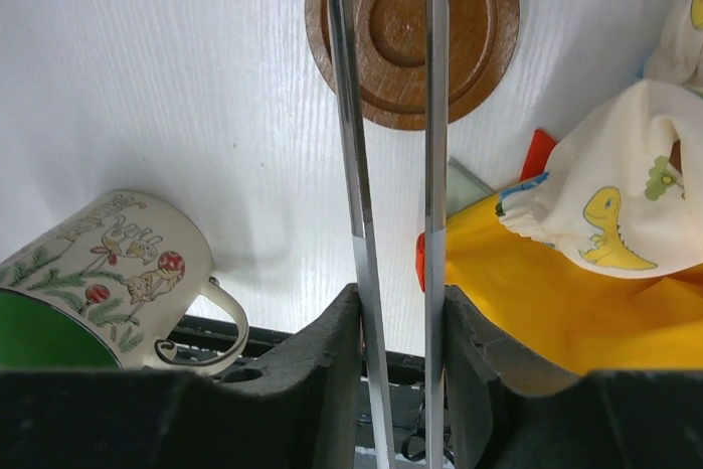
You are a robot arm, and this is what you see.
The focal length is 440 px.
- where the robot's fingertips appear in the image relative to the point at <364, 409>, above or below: above
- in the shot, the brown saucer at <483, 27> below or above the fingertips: above
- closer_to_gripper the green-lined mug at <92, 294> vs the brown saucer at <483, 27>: the brown saucer
